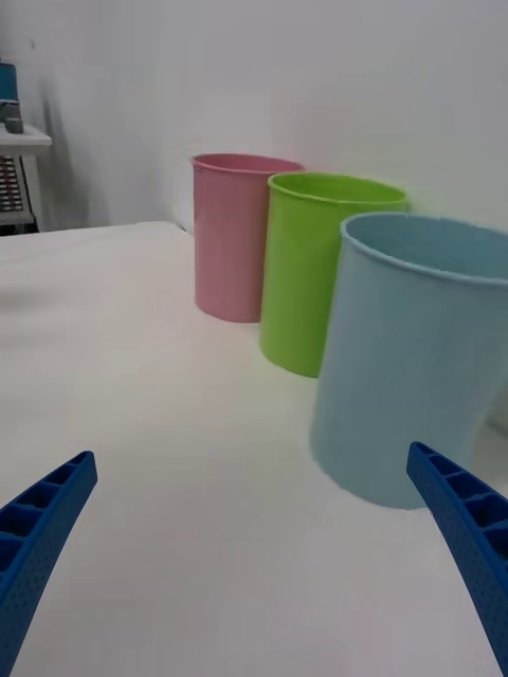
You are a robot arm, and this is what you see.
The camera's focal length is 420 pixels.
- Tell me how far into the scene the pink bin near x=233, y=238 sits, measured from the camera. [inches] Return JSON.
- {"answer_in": 22.5}
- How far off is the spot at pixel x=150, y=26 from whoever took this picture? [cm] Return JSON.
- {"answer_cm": 92.2}
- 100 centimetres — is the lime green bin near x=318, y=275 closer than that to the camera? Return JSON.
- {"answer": true}
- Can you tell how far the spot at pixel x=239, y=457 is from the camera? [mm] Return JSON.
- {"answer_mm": 407}
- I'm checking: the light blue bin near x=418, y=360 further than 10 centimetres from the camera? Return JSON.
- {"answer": true}
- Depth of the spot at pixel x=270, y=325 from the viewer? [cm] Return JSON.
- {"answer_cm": 53.9}
